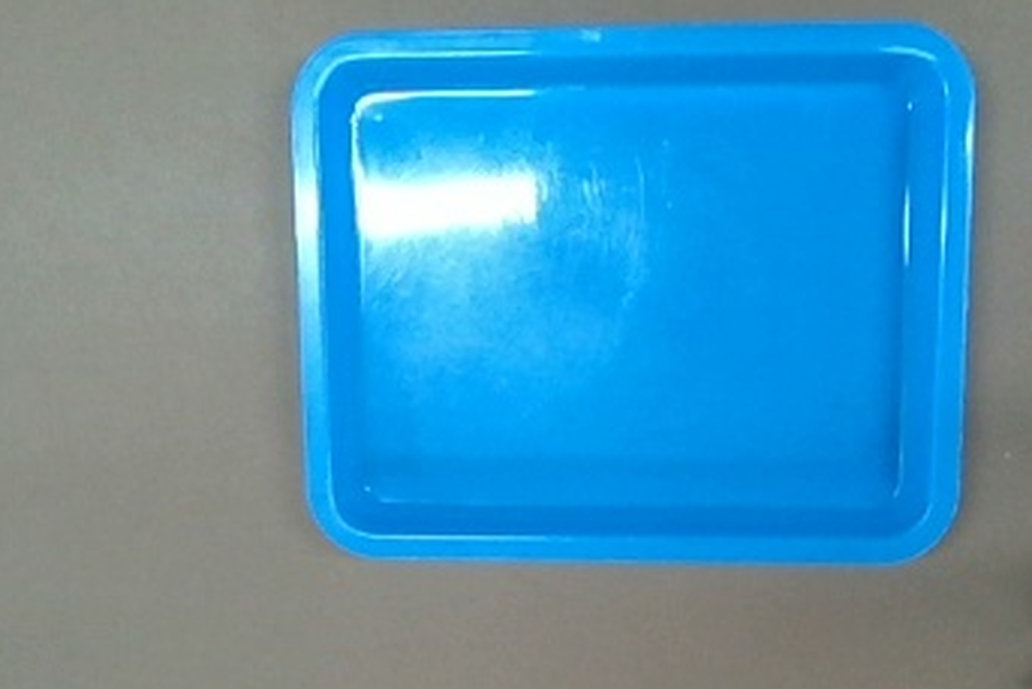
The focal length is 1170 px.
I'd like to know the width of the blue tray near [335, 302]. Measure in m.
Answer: 0.336 m
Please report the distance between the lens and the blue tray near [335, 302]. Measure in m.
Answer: 0.602 m
